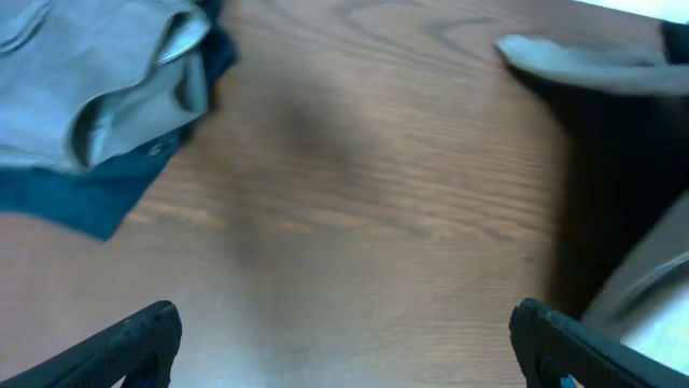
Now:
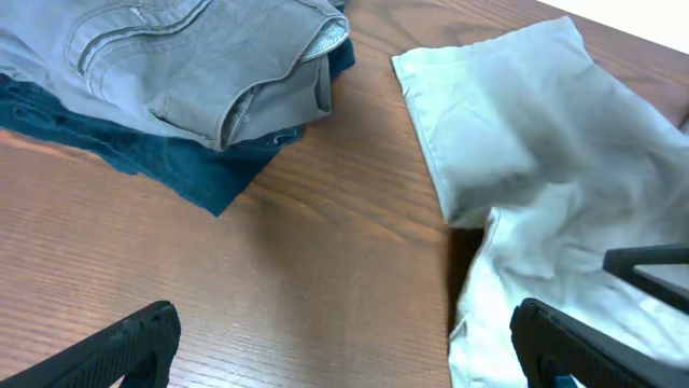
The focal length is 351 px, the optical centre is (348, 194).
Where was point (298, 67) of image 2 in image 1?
[157, 70]
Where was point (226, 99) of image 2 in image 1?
[66, 116]
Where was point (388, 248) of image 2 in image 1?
[298, 239]
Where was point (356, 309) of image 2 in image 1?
[273, 307]
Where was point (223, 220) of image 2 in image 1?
[114, 242]
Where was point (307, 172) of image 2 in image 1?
[202, 178]
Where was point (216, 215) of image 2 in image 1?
[105, 238]
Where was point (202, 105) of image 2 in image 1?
[40, 126]
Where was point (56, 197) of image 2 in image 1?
out of view
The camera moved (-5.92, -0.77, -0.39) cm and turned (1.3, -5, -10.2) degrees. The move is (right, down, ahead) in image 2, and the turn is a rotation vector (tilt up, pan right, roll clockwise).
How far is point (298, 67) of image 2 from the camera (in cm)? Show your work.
In image 1: (157, 70)
Lens distortion: small
With the camera's turn undone = (157, 70) rotated by (-1.3, 5, 10.2) degrees = (219, 56)
Shift in x = 219 - 298 = -79 px
Pixels from centre = 219 - 348 = -129 px
Depth = (focal length * move right - pixels from centre * move ahead) / shift = (351 * (-5.92) - (-129) * (-0.39)) / (-79) = (-2077.92 - 50.31) / (-79) = -2128.23 / (-79) = 26.9 cm
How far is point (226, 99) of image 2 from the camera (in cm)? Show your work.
In image 1: (66, 116)
Lens distortion: small
With the camera's turn undone = (66, 116) rotated by (-1.3, 5, 10.2) degrees = (130, 86)
Shift in x = 130 - 226 = -96 px
Pixels from centre = 130 - 348 = -218 px
Depth = (focal length * move right - pixels from centre * move ahead) / shift = (351 * (-5.92) - (-218) * (-0.39)) / (-96) = (-2077.92 - 85.02) / (-96) = -2162.94 / (-96) = 22.5 cm
